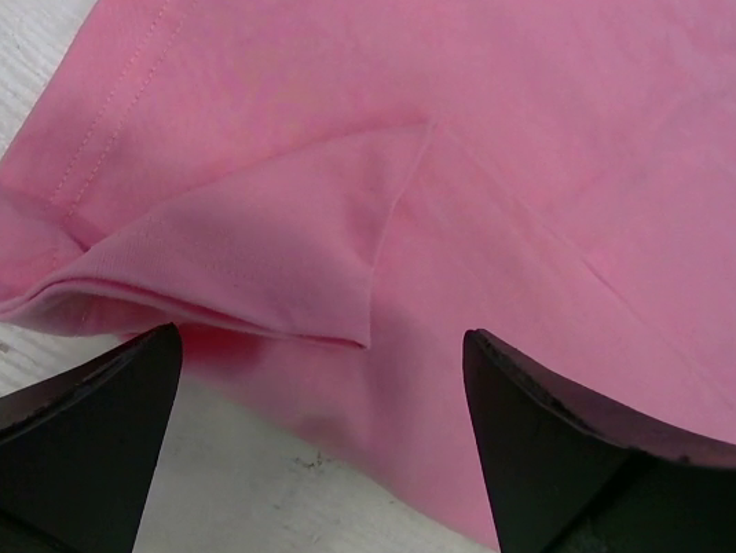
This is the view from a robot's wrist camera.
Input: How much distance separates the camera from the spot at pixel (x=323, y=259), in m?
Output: 0.182 m
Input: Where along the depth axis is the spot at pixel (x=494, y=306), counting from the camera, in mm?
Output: 211 mm
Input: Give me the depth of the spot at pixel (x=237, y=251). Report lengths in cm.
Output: 16.1 cm
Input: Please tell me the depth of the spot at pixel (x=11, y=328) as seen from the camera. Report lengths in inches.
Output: 6.0 in
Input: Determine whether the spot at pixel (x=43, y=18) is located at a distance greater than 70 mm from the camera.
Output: Yep
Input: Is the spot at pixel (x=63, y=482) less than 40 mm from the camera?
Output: Nope
